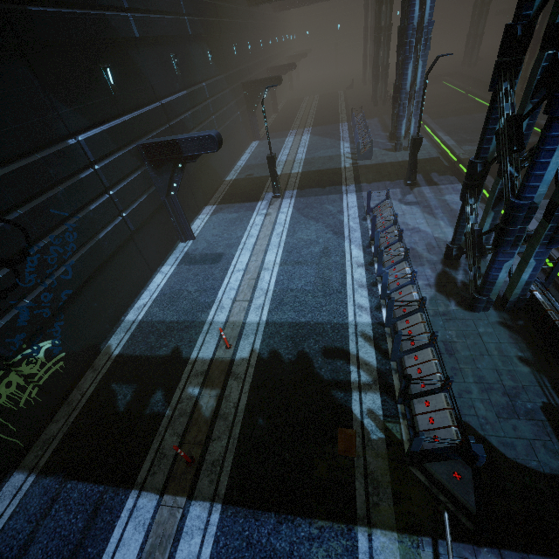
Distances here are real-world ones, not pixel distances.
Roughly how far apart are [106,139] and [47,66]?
2336 millimetres

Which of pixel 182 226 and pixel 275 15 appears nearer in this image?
pixel 182 226

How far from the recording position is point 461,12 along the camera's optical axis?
2167 inches

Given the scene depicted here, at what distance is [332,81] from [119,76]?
50495 millimetres

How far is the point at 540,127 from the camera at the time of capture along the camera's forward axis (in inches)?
811

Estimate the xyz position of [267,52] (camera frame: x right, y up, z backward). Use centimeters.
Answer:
(-151, 2897, -3572)

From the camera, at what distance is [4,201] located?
7.12 m

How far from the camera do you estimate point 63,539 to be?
236 inches

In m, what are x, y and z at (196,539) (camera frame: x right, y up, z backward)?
(-1.68, -5.24, -5.64)

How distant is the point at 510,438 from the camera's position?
6.05m

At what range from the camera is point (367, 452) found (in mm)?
6293

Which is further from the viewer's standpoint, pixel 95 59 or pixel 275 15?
pixel 275 15

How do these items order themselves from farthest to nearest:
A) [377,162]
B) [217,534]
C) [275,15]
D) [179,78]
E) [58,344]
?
[275,15] > [377,162] > [179,78] > [58,344] > [217,534]

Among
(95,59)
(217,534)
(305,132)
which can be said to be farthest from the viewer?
(305,132)

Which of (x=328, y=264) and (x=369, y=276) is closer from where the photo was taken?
(x=369, y=276)

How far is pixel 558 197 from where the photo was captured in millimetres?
6148

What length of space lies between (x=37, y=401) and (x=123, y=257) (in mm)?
5489

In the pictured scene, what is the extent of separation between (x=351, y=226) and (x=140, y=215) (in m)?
9.51

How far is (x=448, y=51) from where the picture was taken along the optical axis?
181 feet

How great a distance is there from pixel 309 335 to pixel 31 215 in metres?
8.69

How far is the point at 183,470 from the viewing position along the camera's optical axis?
6602 millimetres

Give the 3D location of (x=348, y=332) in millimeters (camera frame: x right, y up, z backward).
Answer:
(2191, -1668, -8820)

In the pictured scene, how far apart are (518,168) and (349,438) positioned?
7447mm
